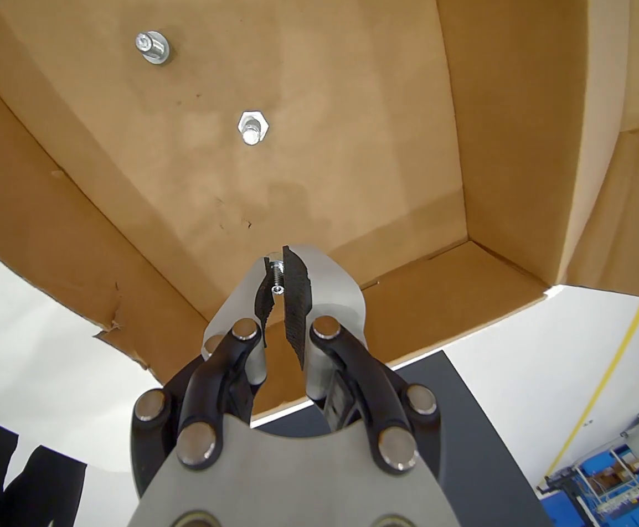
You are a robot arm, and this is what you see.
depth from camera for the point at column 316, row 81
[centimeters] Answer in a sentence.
Measured from the camera, the point at column 316, row 81 is 12.8 centimetres away.

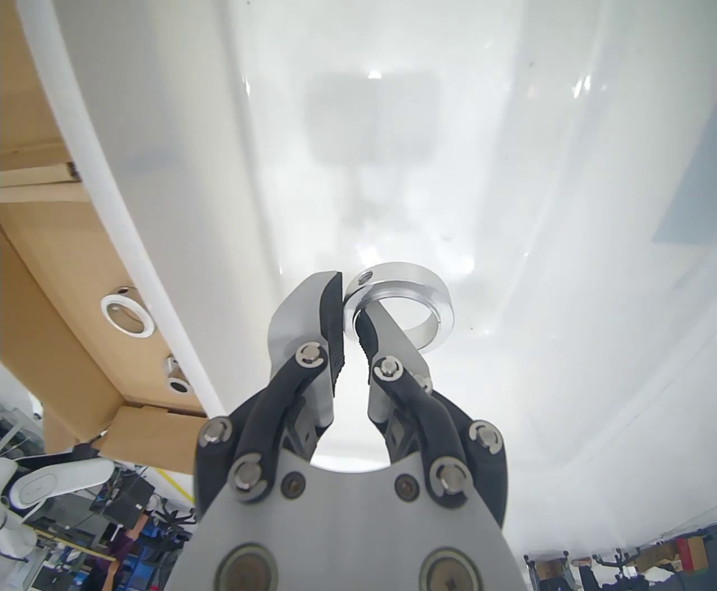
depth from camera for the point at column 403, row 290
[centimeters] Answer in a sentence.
Measured from the camera, the point at column 403, row 290 is 11.7 centimetres away.

